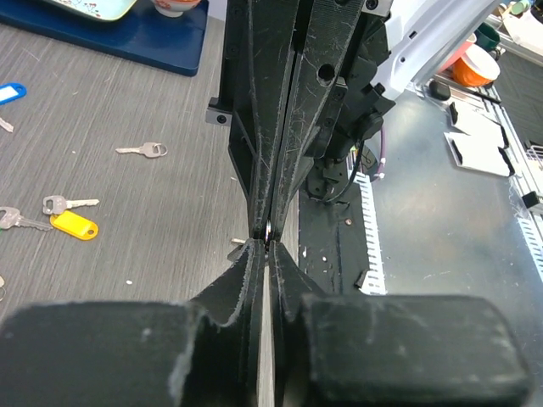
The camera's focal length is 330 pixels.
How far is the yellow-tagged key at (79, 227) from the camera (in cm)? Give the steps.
Physical size ≈ 4.5 cm
Edge pixels: (55, 215), (95, 235)
Size in the image = √((95 - 55)² + (235 - 215)²) = 45 px
Depth = focal length · physical size / size in the image = 330 · 4.5 / 45 = 33.0 cm
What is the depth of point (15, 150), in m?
0.364
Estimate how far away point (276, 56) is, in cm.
14.7
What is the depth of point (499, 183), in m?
0.676
